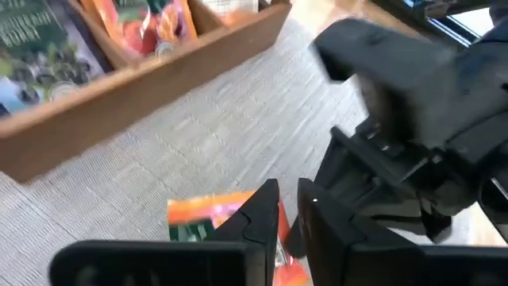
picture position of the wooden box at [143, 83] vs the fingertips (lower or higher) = higher
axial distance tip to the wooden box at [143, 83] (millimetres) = 65
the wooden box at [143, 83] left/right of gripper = left
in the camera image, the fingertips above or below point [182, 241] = above
